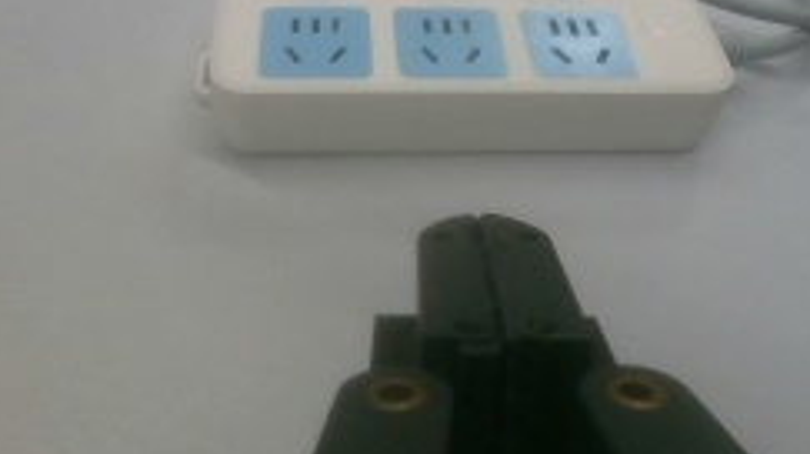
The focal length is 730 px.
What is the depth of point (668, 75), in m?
0.229
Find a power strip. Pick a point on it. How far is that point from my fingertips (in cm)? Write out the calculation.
Where the fingertips would meet: at (468, 282), depth ~ 11.2 cm
Power strip: at (465, 51), depth ~ 22.8 cm
Ahead = object depth - fingertip depth = 22.8 - 11.2 = 11.6 cm
Right of the fingertips ~ 0.8 cm
Down from the fingertips ~ -6.4 cm
Distance = sqrt(ahead**2 + right**2 + down**2) = sqrt(11.6**2 + 0.8**2 + (-6.4)**2) = 13.3 cm
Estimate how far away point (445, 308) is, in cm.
8.7
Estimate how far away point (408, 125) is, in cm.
22.7
